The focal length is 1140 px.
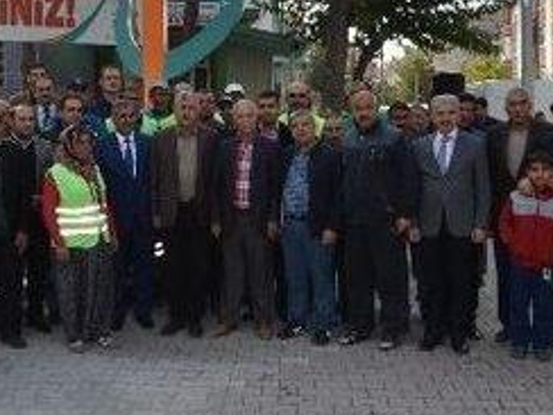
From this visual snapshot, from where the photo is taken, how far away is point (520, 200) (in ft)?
28.7

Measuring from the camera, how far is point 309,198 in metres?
9.31

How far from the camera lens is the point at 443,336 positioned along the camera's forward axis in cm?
941

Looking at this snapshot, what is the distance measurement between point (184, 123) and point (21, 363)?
8.08 ft

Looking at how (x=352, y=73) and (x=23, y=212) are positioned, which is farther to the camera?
(x=352, y=73)

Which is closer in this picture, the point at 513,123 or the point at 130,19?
the point at 513,123

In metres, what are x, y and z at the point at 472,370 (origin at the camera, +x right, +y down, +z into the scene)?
(1.41, 1.18, 8.42)

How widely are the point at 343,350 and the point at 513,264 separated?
1.46 metres

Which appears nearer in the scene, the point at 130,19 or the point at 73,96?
the point at 73,96

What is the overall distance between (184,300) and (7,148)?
6.53ft

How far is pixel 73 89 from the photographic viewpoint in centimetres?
972

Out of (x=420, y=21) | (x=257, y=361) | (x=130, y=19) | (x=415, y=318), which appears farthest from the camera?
(x=420, y=21)

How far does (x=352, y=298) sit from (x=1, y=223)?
2.89m

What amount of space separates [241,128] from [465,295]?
2250 mm

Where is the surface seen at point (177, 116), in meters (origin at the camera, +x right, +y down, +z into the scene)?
(-0.83, -0.76, 9.58)

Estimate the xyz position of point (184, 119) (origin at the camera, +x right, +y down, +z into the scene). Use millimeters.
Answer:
(-771, -741, 9528)

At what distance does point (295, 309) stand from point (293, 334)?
21 cm

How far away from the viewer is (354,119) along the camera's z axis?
9.34m

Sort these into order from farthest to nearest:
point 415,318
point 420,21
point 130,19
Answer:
point 420,21, point 130,19, point 415,318

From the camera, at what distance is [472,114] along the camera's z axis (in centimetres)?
1008

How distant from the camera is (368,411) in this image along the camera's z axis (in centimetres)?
723

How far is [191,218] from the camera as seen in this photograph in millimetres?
9554

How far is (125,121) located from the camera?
31.5ft
